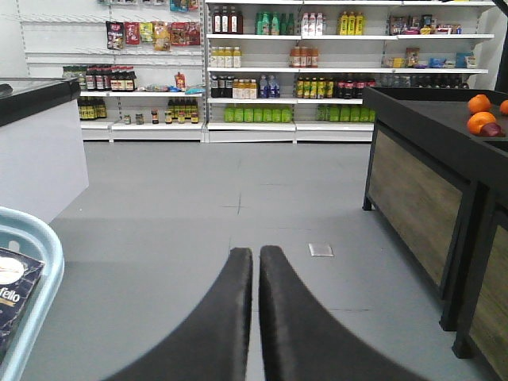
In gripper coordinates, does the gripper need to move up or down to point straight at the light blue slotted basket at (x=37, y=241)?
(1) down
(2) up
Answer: (1)
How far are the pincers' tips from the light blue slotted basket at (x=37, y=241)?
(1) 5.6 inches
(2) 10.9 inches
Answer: (2)
